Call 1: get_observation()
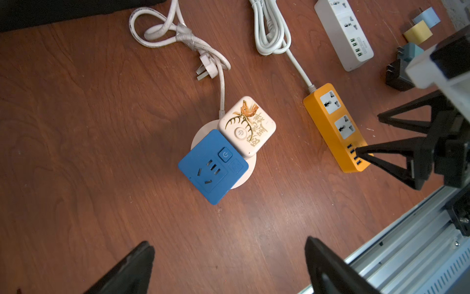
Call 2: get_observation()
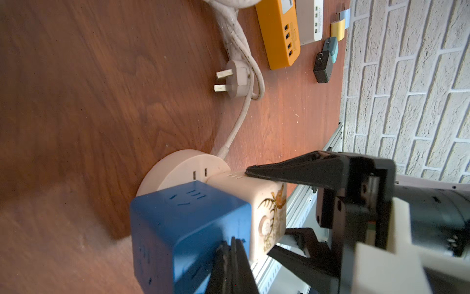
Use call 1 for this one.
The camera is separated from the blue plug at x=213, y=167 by 19 centimeters.
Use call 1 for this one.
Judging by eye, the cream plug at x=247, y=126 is 20 centimeters from the camera.
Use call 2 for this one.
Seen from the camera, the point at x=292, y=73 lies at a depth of 31 centimeters.
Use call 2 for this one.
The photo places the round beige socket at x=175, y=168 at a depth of 13 centimeters.
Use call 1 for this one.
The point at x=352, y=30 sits 34 centimeters from the camera.
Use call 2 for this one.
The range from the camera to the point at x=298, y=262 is 13 centimeters.
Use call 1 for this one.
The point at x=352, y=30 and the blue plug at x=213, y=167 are 39 centimeters apart.
